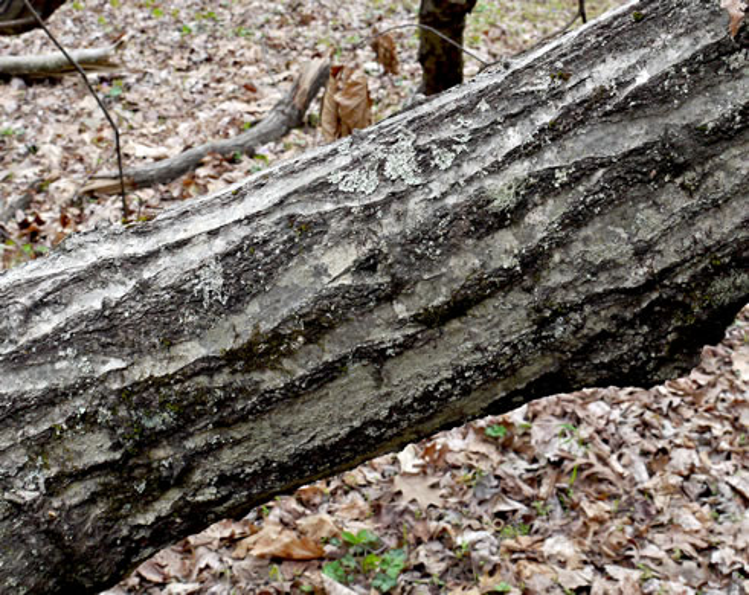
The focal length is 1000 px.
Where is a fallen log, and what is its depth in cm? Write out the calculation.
Pixel: (228, 147)
Endpoints: (81, 189), (325, 80)
Span in the image = sqrt((325 - 81)^2 + (189 - 80)^2) = 267 px
Actual span ≈ 88.0 cm
Distance = focal length * actual span / span in the image = 1000 * 88.0 / 267 = 329.6 cm
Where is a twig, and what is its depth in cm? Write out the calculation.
Pixel: (430, 31)
Endpoints: (369, 35), (490, 63)
Span in the image = sqrt((490 - 369)^2 + (63 - 35)^2) = 124 px
Actual span ≈ 34.0 cm
Distance = focal length * actual span / span in the image = 1000 * 34.0 / 124 = 274.2 cm
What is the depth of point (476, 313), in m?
1.483
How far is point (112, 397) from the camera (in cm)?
148.4
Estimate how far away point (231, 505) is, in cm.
153.2
